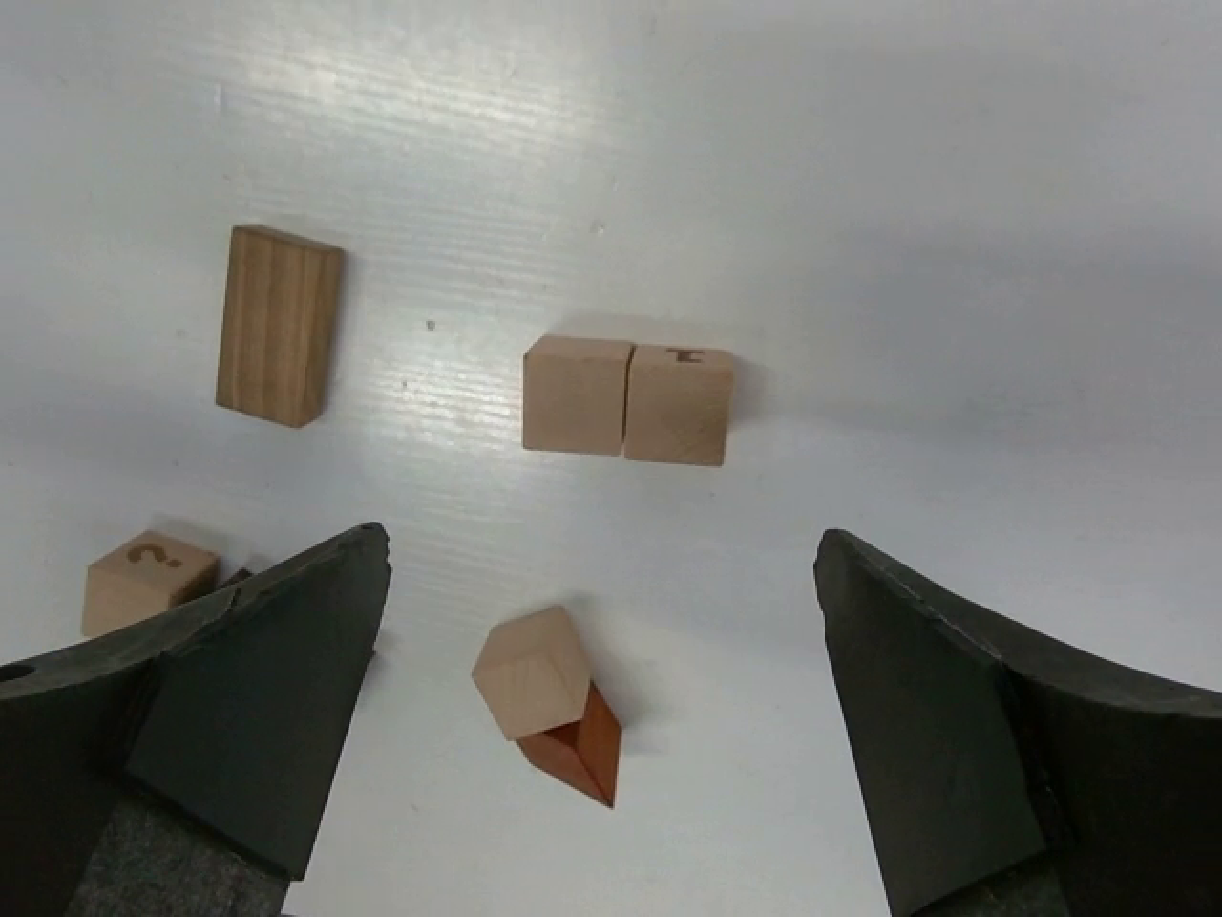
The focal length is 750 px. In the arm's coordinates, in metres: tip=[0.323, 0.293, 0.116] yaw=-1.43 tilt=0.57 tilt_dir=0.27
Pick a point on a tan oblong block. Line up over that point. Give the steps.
Tan oblong block: at (279, 321)
Where the gripper would land: (634, 438)
Error right in the picture ≈ -0.114 m
Error up in the picture ≈ 0.032 m
Picture right, in the arm's axes = (cos(yaw), sin(yaw)) = (cos(-1.43), sin(-1.43)) = (0.140, -0.990)
Picture up, in the arm's axes = (-sin(yaw), cos(yaw)) = (0.990, 0.140)
Move = error right · picture right + error up · picture up = -0.114 · (0.140, -0.990) + 0.032 · (0.990, 0.140) = (0.016, 0.117) m
New position = tip + move = (0.323, 0.293) + (0.016, 0.117) = (0.339, 0.410) m
Length of the move = √(0.016² + 0.117²) = 0.118 m
Lined up before the move (within 0.02 m)? 0.118 ≥ 0.02, so no
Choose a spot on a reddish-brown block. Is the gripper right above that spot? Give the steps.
Reddish-brown block: at (589, 747)
Where the gripper would land: (634, 438)
Error right in the picture ≈ -0.016 m
Error up in the picture ≈ -0.111 m
Picture right, in the arm's axes = (cos(yaw), sin(yaw)) = (cos(-1.43), sin(-1.43)) = (0.140, -0.990)
Picture up, in the arm's axes = (-sin(yaw), cos(yaw)) = (0.990, 0.140)
Move = error right · picture right + error up · picture up = -0.016 · (0.140, -0.990) + (-0.111) · (0.990, 0.140) = (-0.112, 0.000) m
New position = tip + move = (0.323, 0.293) + (-0.112, 0.000) = (0.211, 0.293) m
Length of the move = √((-0.112)² + 0.000²) = 0.112 m
Lined up (within 0.02 m)? 0.112 ≥ 0.02, so no
